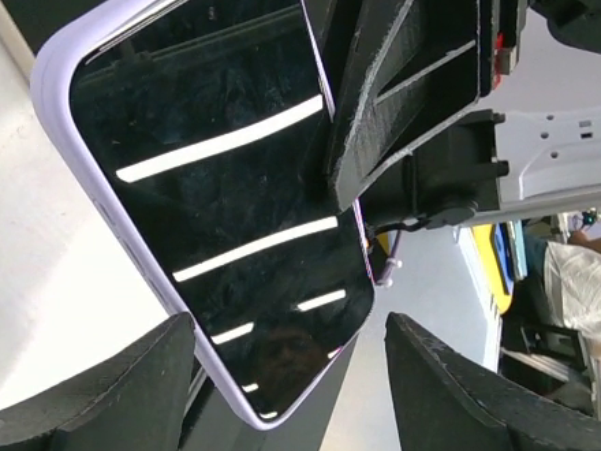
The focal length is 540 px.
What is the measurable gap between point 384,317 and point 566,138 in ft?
0.811

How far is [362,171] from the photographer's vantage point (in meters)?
0.176

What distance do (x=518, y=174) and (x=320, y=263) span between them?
12.21 inches

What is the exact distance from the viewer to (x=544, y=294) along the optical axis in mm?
1912

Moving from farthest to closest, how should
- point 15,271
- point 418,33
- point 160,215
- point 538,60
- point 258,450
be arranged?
point 538,60 > point 258,450 > point 15,271 > point 418,33 > point 160,215

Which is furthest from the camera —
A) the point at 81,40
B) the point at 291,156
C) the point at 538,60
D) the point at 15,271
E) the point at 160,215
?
the point at 538,60

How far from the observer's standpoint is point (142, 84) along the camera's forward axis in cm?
11.4

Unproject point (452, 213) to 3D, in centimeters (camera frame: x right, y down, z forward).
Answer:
(12.8, -0.9, 45.5)

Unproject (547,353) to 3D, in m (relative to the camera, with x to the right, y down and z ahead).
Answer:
(0.967, 0.501, 2.076)

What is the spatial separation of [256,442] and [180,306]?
25.1cm

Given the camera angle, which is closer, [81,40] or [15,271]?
[81,40]

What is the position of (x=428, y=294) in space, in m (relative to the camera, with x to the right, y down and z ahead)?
(0.167, 0.091, 0.700)

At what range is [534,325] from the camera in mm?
1945

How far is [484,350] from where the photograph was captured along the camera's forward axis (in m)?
0.904

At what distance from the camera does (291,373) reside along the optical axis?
7.15 inches

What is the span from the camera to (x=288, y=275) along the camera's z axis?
0.547 ft

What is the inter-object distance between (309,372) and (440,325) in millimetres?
577

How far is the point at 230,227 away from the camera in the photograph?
14.4 cm

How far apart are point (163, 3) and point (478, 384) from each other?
0.096 m

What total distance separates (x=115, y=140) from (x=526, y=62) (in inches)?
27.33

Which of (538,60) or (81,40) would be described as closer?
(81,40)

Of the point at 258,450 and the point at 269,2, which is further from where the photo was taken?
the point at 258,450

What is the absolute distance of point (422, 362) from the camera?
0.105 m
